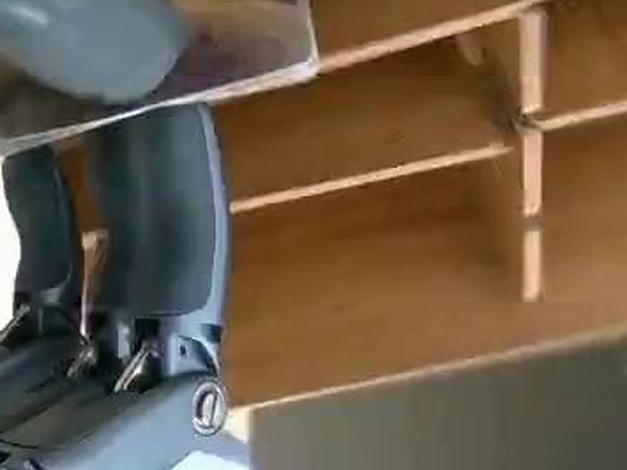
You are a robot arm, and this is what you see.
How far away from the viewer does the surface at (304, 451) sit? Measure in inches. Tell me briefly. It's about 12.2 inches away.
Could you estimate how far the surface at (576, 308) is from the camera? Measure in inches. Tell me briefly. Approximately 8.2 inches.
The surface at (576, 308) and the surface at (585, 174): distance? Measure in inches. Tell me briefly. About 1.5 inches apart.
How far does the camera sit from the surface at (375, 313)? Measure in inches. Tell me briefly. It's roughly 8.6 inches from the lens.
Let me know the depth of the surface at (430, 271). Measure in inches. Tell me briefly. Maybe 8.7 inches.
